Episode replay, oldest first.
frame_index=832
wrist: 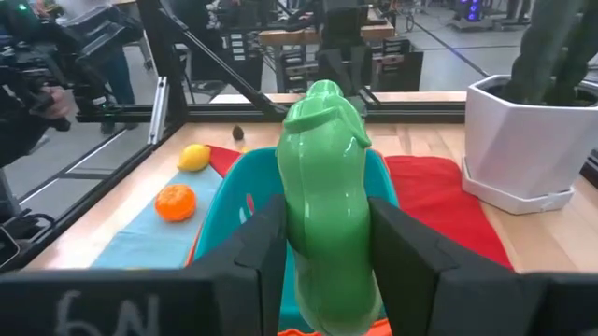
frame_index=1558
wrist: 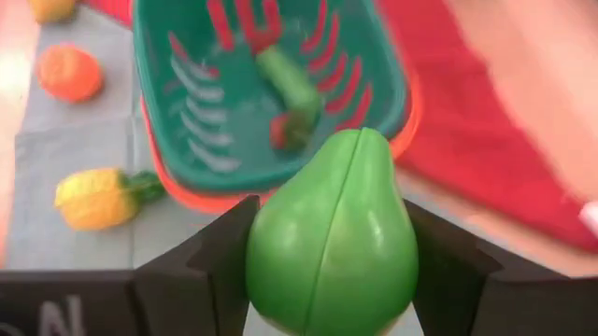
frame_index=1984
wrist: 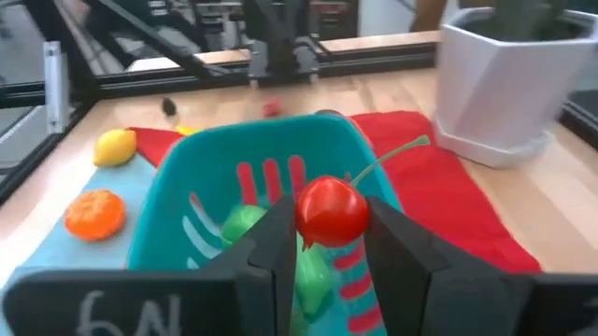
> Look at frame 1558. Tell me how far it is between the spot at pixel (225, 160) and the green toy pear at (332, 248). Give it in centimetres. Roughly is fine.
I get 22 centimeters.
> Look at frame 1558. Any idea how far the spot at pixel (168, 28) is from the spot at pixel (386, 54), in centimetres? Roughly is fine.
Just about 19 centimeters.
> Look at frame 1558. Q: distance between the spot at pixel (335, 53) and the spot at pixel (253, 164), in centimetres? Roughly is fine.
Just about 13 centimeters.
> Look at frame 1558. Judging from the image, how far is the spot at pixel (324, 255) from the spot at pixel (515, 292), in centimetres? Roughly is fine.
Around 4 centimeters, point to point.
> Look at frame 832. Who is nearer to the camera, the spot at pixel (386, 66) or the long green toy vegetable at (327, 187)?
The closer one is the long green toy vegetable at (327, 187).
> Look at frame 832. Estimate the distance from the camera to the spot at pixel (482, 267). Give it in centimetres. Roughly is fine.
Somewhere near 6 centimeters.
